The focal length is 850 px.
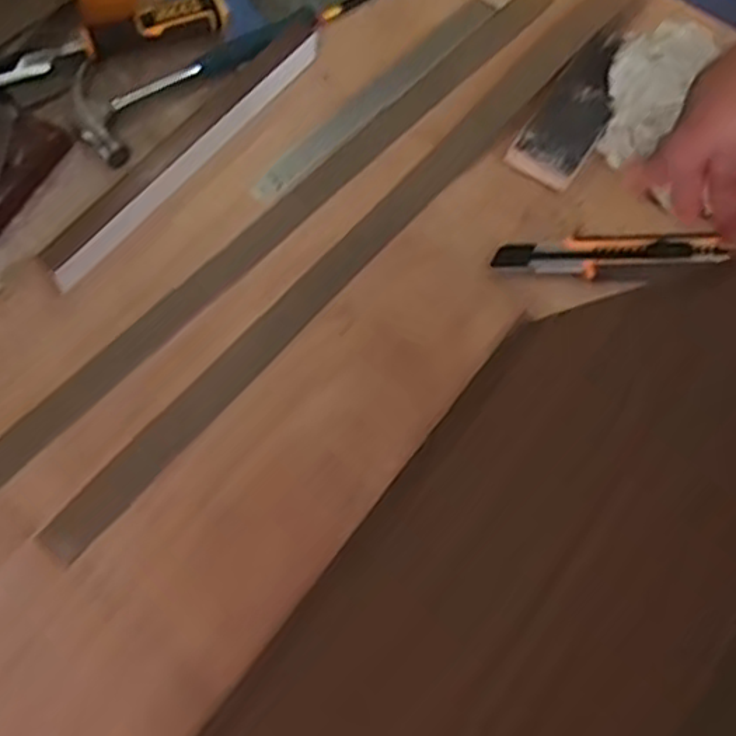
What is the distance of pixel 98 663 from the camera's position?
1.768ft

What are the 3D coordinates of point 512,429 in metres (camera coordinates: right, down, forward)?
(0.085, 0.036, 0.507)

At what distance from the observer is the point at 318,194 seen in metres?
0.72

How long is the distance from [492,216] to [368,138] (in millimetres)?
147

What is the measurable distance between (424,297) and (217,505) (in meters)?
0.22

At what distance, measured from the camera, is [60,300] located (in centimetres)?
63.1

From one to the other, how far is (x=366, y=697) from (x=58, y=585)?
0.21m

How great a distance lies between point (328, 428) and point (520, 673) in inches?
8.34

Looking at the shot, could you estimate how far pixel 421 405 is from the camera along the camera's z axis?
619 mm

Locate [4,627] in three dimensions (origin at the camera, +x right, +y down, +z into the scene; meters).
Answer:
(-0.229, 0.163, 0.536)

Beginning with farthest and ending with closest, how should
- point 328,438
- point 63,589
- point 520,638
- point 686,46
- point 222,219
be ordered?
point 686,46
point 222,219
point 328,438
point 63,589
point 520,638

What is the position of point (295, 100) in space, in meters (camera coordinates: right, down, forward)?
(-0.064, -0.235, 0.739)

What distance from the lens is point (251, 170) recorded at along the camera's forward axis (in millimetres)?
698

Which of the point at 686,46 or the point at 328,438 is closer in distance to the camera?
the point at 328,438

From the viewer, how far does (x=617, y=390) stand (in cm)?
47.2

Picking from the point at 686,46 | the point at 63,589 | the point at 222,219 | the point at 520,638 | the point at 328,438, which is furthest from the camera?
the point at 686,46

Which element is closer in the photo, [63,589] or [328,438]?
[63,589]

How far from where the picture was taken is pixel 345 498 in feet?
1.97

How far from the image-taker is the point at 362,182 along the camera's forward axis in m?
0.71

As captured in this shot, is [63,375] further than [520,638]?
Yes

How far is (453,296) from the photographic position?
65.2 cm

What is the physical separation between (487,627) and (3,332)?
0.40 metres

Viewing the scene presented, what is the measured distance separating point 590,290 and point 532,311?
0.163ft
